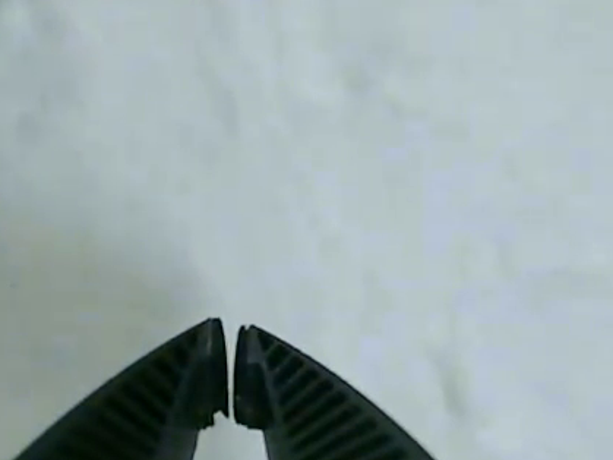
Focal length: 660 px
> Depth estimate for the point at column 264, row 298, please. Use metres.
0.146 metres.
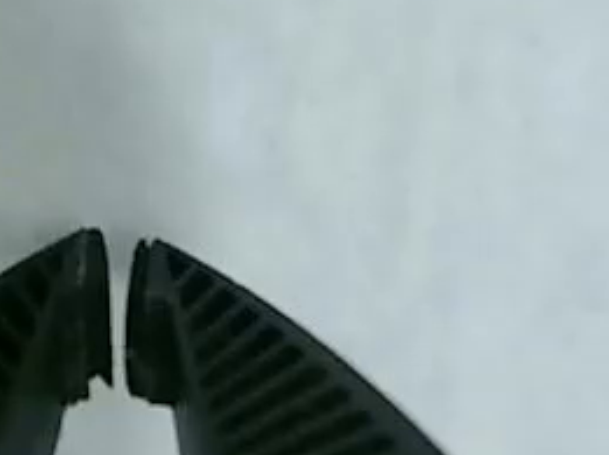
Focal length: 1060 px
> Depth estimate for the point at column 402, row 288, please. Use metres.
0.135 metres.
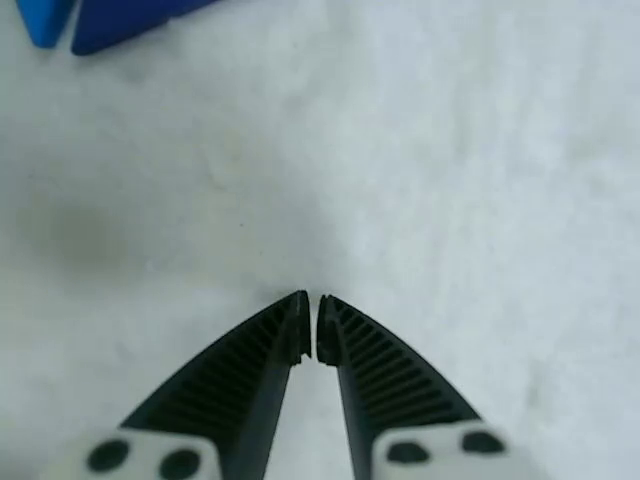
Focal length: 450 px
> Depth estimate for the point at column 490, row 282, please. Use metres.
0.125 metres.
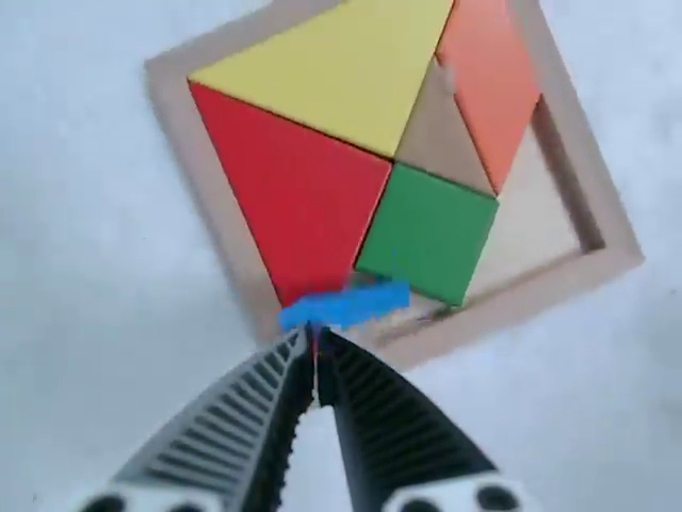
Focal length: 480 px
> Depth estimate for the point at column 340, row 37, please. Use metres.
0.142 metres.
